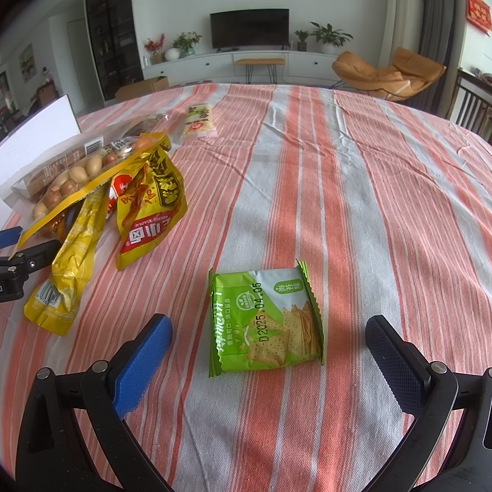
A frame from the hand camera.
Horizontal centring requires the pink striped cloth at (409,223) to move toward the left.
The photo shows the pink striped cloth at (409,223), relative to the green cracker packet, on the right.
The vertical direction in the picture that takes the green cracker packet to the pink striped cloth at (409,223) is up.
